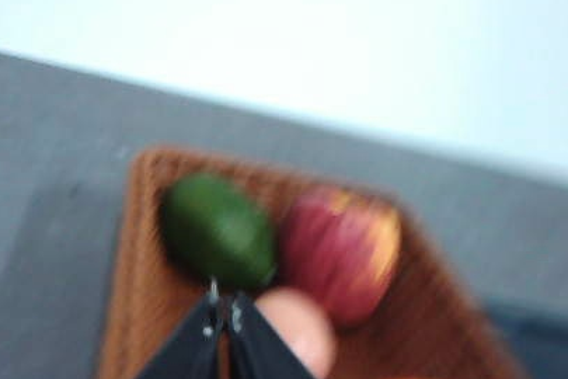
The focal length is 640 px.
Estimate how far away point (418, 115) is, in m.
0.782
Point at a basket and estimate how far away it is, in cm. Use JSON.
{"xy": [133, 288], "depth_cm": 27.9}
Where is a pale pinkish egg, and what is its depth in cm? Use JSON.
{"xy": [303, 330], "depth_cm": 31.2}
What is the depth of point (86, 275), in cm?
38.2
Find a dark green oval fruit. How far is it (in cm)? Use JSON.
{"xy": [218, 230], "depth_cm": 36.9}
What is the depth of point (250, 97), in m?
0.747
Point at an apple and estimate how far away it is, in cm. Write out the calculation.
Location: (342, 249)
Edge pixels: (283, 223), (392, 282)
Size in the image = √((392 - 283)² + (282 - 223)²) = 124 px
Real size ≈ 7.1 cm
Depth = focal length · real size / size in the image = 640 · 7.1 / 124 = 36.6 cm
